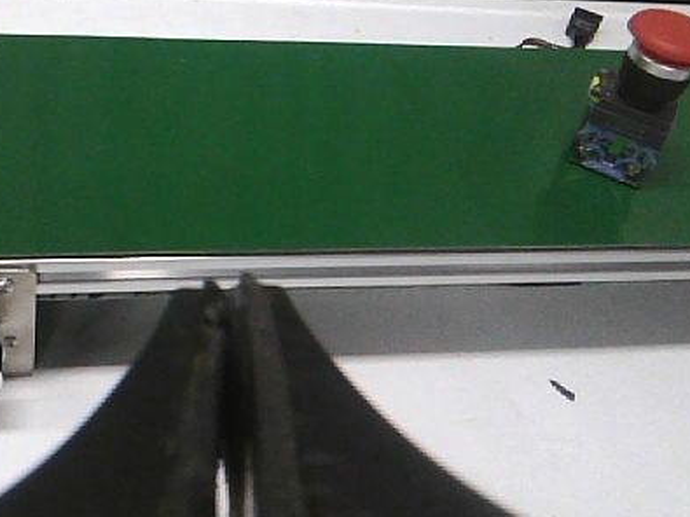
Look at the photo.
> If a plan requires the red button at (673,37) to be right of the gripper in the camera view, is that requirement met?
yes
> From the camera's perspective, if the gripper moves sideways to knock the red button at (673,37) aside, is the gripper side farthest from the red button at (673,37) its right or left?
left
